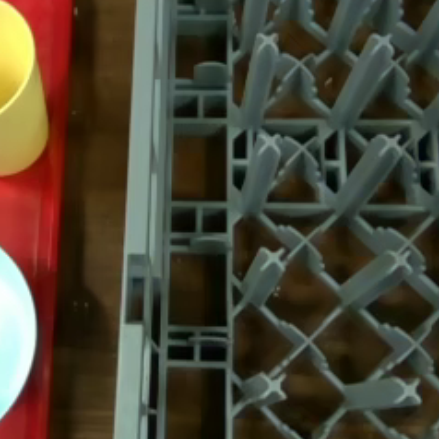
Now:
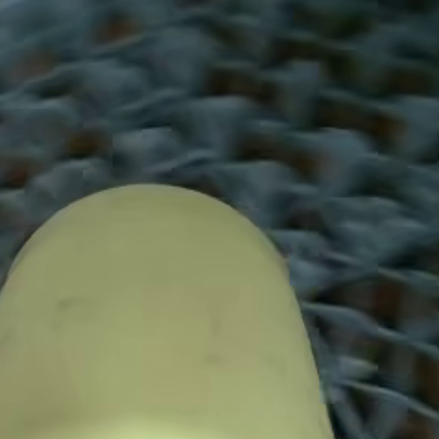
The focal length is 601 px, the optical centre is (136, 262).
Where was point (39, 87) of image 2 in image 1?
out of view
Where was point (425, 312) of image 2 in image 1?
out of view
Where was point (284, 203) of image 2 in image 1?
out of view
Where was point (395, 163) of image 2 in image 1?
out of view
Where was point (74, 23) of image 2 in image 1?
out of view
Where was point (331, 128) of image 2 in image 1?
out of view
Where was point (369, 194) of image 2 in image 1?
out of view
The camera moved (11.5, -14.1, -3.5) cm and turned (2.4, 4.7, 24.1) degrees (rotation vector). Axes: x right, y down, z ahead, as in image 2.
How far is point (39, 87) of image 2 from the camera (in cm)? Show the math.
Match in image 1: out of view, so can't triangulate
Depth: about 42.0 cm
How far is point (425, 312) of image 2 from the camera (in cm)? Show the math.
Match in image 1: out of view, so can't triangulate
Depth: about 36.6 cm
